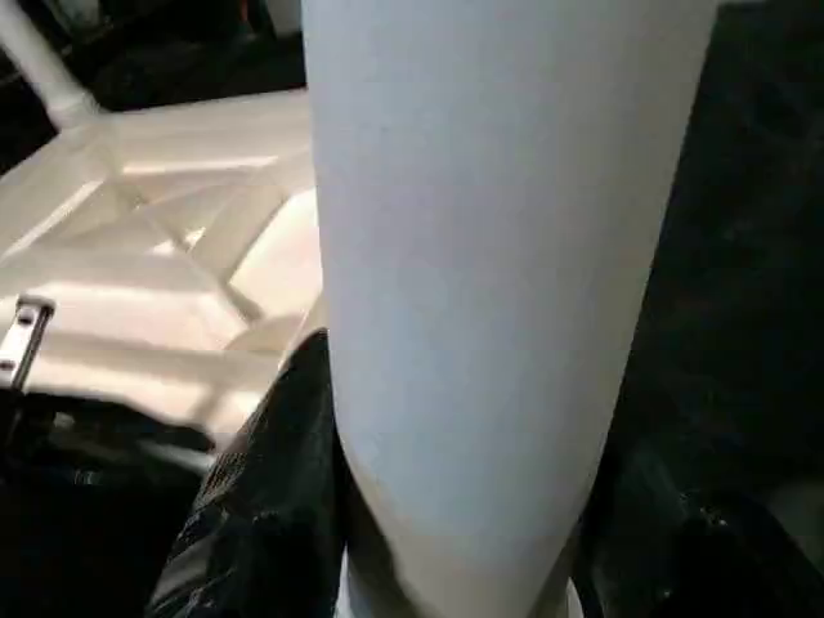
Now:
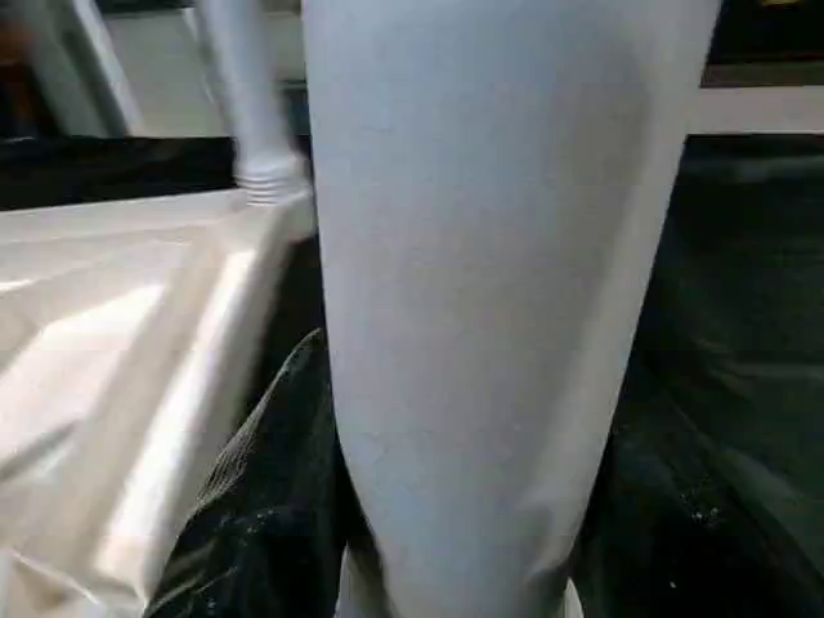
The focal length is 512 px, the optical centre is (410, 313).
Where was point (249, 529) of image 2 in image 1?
on the gripper
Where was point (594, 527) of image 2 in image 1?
on the gripper
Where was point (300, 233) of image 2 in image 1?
hidden
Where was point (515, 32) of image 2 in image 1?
out of view
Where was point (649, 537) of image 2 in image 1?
on the gripper
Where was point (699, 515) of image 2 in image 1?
on the gripper
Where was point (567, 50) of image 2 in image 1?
out of view
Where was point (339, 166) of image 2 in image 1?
moved
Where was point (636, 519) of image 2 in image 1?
on the gripper
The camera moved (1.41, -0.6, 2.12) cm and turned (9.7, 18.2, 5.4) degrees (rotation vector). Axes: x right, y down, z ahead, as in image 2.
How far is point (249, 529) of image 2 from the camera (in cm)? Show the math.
Same point in image 1: it moves with the camera, so can't triangulate
Depth ≈ 5.1 cm
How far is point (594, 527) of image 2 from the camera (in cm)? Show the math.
Same point in image 1: it moves with the camera, so can't triangulate
Depth ≈ 7.3 cm
